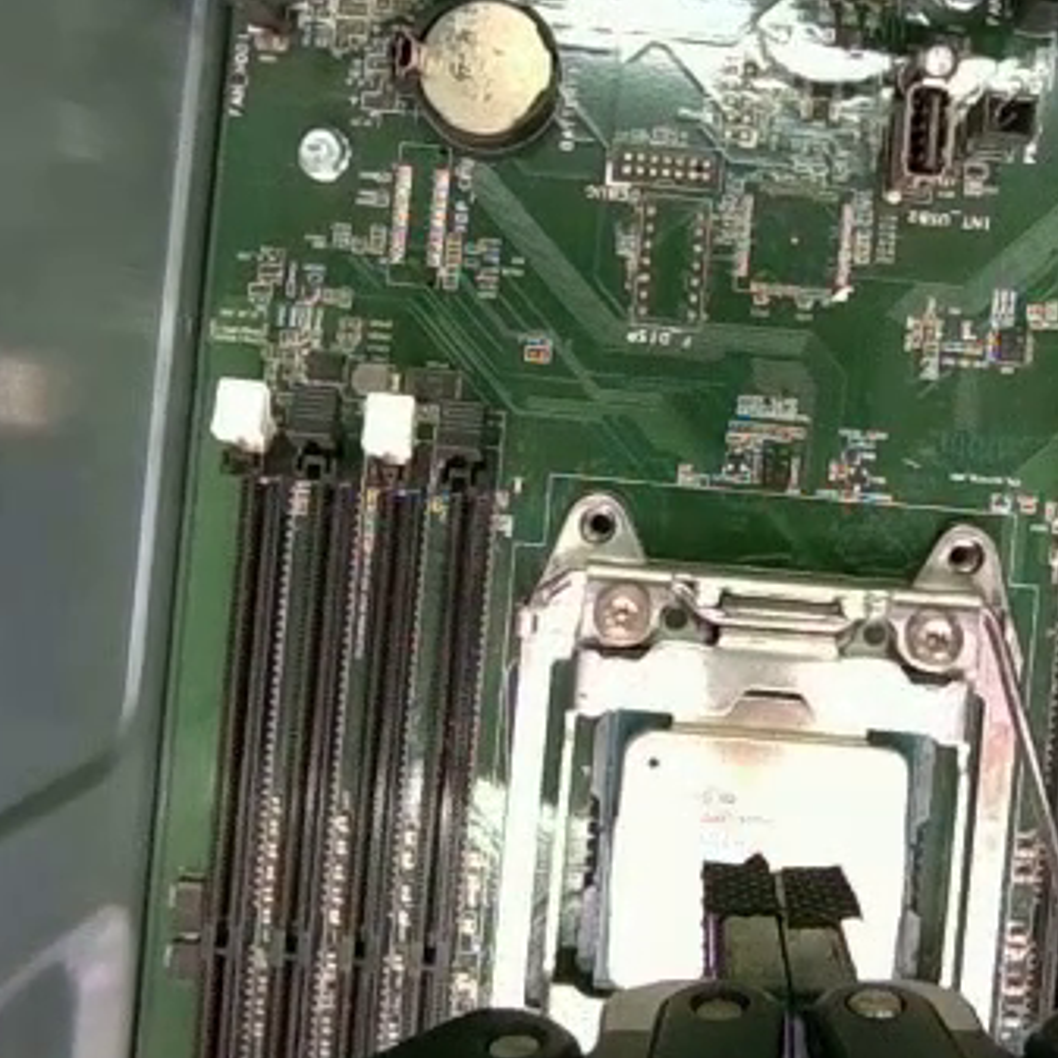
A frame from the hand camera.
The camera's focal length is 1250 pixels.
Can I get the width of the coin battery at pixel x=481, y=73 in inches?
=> 0.9 inches
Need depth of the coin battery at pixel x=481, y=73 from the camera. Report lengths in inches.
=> 7.2 inches
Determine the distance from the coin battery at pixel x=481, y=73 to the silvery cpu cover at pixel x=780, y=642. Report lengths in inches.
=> 3.7 inches
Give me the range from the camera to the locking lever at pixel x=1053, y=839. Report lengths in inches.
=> 7.4 inches
